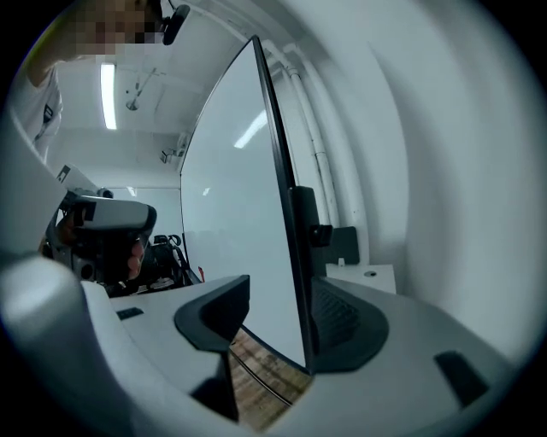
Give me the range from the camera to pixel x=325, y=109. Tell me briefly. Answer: 76.0 centimeters.
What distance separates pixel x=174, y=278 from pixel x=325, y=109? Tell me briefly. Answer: Looks like 282.7 centimeters.
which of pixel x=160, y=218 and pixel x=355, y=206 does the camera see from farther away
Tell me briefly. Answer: I think pixel x=160, y=218.
